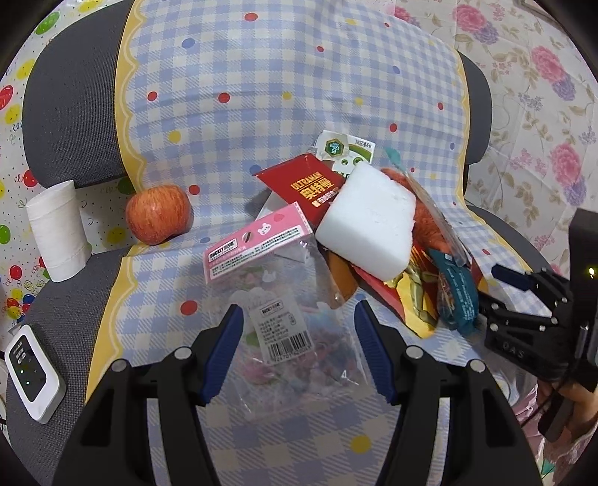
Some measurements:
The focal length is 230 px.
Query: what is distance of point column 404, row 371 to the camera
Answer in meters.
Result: 0.066m
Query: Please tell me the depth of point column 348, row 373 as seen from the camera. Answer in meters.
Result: 0.132m
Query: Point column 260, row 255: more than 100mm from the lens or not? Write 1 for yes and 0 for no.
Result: 1
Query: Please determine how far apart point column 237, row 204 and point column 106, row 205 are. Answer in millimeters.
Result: 297mm
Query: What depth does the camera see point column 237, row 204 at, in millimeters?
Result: 293mm
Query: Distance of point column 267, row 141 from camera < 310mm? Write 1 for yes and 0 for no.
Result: 1
